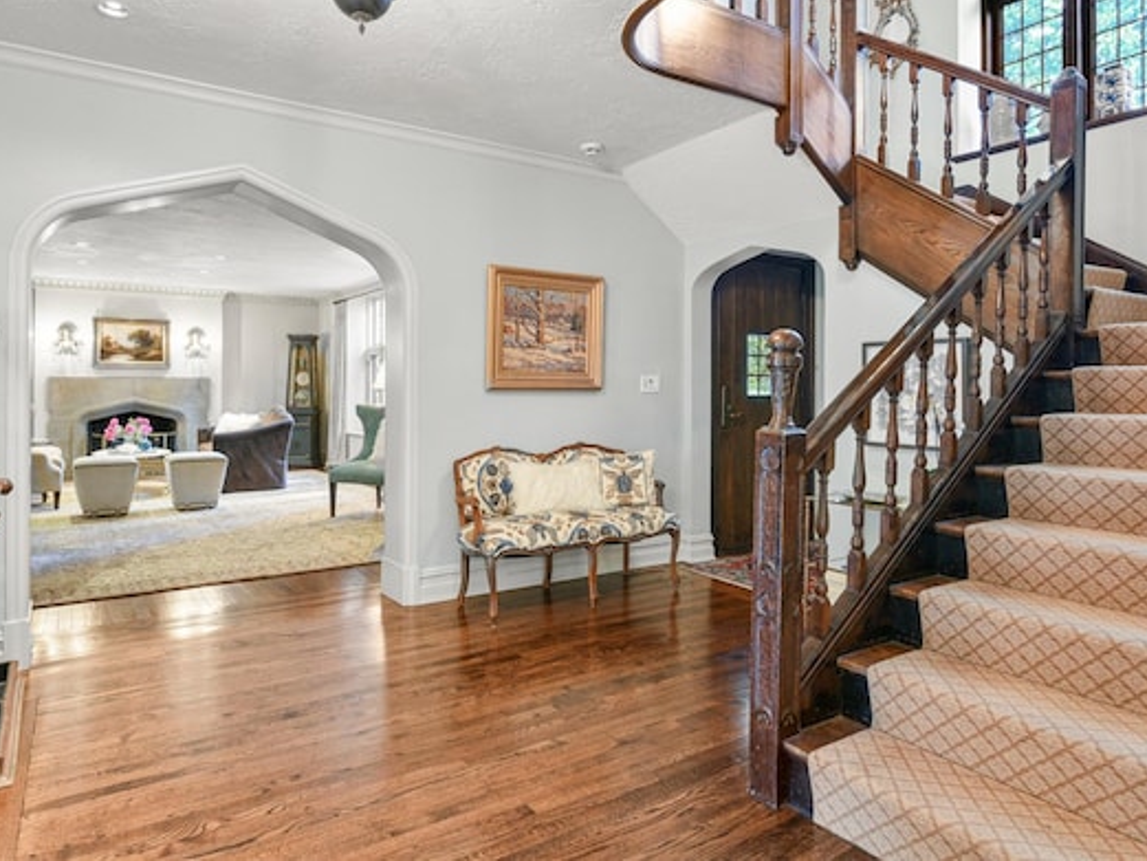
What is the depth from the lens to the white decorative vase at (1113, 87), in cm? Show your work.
Edges: (1113, 62), (1113, 116)
Real span parallel to the image plane ≈ 29.5 cm
Span in pixels = 116 − 62 = 54 px
Focal length ≈ 750 px
Distance = focal length × real span / span in pixels = 750 × 29.5 / 54 = 409.7 cm
